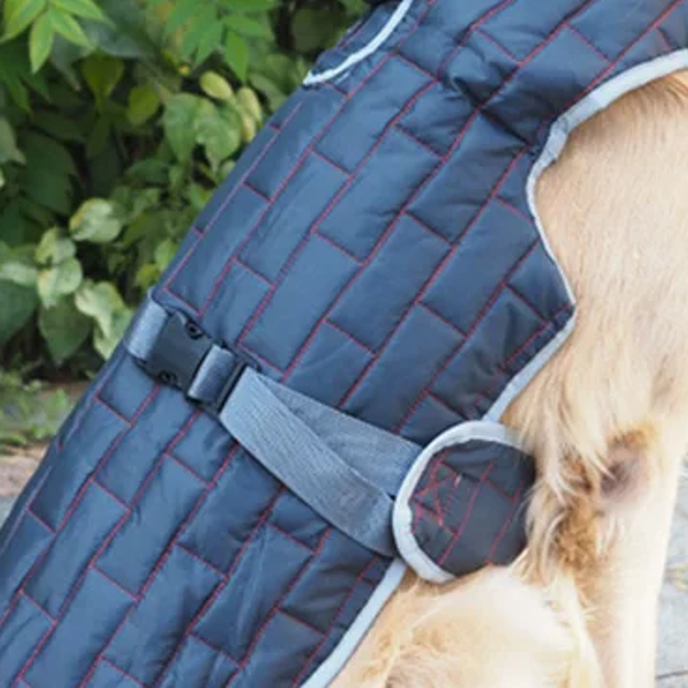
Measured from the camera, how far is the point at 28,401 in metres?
4.44

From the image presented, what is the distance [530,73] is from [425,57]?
0.13 m

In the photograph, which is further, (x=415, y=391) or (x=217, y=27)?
(x=217, y=27)

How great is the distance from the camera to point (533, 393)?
88.5 inches

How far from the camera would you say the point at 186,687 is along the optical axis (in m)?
2.14

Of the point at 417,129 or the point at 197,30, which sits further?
the point at 197,30

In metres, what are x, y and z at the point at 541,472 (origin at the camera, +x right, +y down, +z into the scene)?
(0.24, 0.16, 2.29)

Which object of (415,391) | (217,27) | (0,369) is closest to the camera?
(415,391)

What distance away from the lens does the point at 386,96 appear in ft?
7.17

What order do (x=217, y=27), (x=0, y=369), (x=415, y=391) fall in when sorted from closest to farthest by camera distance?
(x=415, y=391) → (x=217, y=27) → (x=0, y=369)

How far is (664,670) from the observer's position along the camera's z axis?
3181mm

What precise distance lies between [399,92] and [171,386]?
44cm

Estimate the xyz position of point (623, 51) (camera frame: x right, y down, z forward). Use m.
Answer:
(0.33, -0.35, 2.18)

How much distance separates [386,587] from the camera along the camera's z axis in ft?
7.17

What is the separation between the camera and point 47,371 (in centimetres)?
475

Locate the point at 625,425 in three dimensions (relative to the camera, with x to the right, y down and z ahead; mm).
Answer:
(351, 102, 2291)

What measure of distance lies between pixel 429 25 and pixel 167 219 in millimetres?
2324

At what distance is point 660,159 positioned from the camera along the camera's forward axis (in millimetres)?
2239

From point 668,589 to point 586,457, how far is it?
1320 millimetres

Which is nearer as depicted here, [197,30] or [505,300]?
[505,300]

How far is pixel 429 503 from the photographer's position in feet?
7.09

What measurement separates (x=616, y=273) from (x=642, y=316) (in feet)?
0.21

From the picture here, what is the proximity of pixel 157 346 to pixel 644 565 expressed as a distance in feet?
2.30
